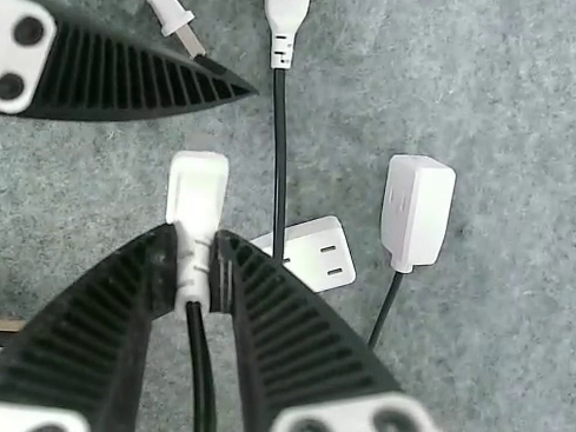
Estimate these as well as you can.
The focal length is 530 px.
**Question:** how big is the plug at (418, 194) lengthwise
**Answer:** 2.3 inches

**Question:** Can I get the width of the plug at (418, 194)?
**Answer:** 1.2 inches

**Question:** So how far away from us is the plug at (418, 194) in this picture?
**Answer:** 9.6 inches

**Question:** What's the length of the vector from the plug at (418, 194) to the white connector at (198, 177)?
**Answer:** 5.7 inches

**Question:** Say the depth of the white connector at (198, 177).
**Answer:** 5.3 inches

